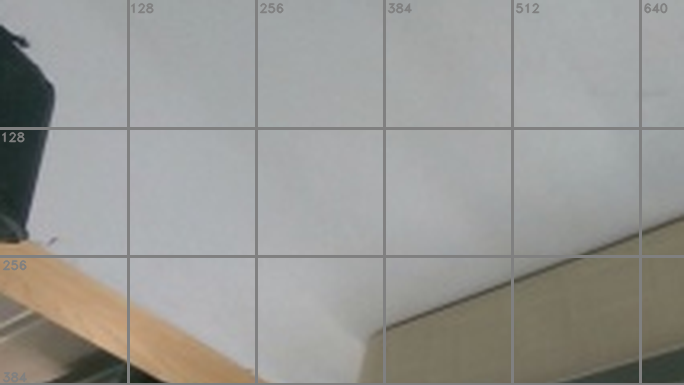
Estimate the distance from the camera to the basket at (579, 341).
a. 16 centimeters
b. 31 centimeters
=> b
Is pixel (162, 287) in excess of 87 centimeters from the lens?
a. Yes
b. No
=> b
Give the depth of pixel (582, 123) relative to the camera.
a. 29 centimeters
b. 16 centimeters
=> a
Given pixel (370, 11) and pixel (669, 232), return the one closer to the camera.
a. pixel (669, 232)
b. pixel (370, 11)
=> b
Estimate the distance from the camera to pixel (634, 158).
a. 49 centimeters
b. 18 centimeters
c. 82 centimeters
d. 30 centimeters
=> d
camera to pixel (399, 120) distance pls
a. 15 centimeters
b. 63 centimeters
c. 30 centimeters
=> c
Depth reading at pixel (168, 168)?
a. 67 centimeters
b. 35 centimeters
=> b
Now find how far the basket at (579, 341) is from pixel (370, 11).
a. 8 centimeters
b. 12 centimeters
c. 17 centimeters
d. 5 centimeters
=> c
